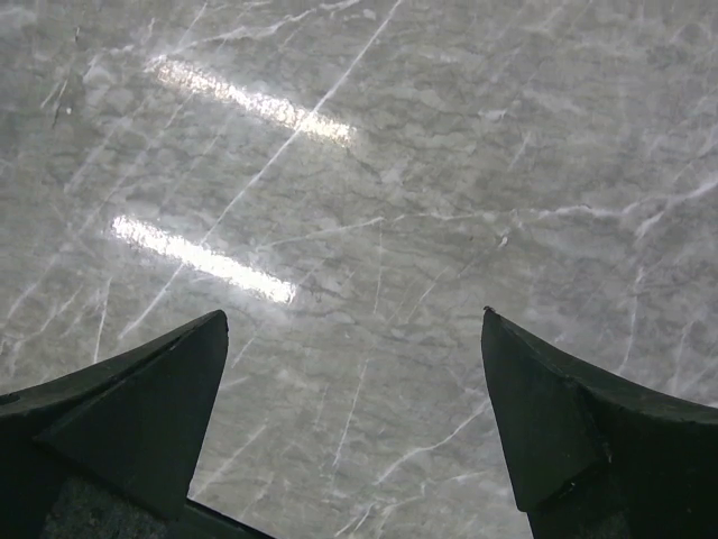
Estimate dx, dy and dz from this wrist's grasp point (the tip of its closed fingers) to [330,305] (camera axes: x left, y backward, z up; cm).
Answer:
(2.2, -16.8, -0.9)

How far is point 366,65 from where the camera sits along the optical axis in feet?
0.963

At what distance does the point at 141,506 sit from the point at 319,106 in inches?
10.32

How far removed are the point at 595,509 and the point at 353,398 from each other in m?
0.260

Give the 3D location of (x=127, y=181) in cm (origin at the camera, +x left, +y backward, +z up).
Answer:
(17.8, -32.5, 6.4)

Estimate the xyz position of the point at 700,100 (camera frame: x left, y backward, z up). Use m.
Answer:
(-0.208, -0.272, 0.104)

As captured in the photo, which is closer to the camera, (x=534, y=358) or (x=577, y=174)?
(x=534, y=358)

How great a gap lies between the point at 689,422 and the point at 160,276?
338 millimetres

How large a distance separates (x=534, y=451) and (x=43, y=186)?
1.259ft

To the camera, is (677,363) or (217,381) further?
(677,363)

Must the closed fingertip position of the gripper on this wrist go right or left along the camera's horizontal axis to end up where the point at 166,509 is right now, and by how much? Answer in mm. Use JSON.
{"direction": "left", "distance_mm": 43}

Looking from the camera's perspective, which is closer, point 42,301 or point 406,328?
point 406,328

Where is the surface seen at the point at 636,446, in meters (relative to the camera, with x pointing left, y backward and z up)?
(-0.039, -0.063, -0.026)

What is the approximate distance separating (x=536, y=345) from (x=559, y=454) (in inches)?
1.20

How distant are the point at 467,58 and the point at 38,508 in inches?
11.85

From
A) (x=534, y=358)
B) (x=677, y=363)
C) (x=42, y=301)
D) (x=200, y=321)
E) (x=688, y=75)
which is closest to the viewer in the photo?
(x=534, y=358)

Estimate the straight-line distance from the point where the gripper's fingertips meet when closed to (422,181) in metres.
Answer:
0.173

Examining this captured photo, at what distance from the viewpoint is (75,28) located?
315mm

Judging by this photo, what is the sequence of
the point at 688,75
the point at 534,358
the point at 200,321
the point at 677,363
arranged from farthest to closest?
the point at 677,363 → the point at 688,75 → the point at 200,321 → the point at 534,358

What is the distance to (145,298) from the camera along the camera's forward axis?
33.5 centimetres

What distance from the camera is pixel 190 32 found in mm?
305

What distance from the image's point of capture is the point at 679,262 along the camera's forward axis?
28.5 centimetres

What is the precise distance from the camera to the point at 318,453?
0.333m

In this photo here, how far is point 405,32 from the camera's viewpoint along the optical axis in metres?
0.288

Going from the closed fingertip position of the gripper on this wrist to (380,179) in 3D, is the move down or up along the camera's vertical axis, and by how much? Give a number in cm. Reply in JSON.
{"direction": "up", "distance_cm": 7.9}

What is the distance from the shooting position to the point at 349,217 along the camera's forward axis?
1.009ft

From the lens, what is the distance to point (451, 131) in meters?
0.292
